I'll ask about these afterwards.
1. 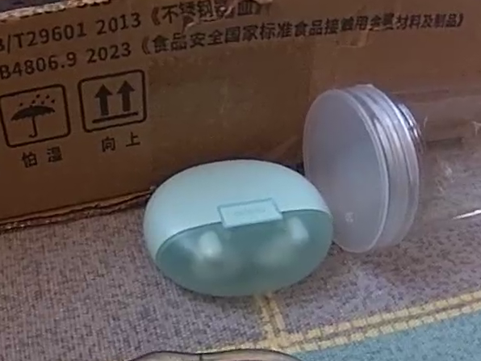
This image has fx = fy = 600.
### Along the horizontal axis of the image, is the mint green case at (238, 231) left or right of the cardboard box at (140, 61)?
right

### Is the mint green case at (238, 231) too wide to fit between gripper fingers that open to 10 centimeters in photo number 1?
no

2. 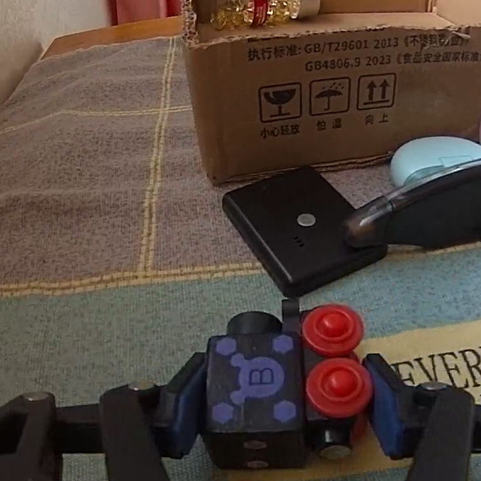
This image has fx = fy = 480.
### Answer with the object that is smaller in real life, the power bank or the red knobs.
the red knobs

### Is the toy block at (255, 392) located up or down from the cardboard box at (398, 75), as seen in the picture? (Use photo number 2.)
down

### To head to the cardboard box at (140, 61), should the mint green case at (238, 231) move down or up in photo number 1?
up

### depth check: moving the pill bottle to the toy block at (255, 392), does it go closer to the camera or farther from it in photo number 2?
closer

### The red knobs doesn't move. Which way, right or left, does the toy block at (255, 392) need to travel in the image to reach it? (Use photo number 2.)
right

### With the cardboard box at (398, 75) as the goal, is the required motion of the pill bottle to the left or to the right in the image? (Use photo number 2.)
right

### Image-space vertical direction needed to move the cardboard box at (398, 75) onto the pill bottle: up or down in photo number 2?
up

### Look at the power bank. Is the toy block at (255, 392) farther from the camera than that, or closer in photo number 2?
closer

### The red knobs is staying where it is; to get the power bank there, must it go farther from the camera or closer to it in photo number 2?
closer

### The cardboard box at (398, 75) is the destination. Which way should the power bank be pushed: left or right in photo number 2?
right

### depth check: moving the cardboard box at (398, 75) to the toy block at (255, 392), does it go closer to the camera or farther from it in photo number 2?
closer

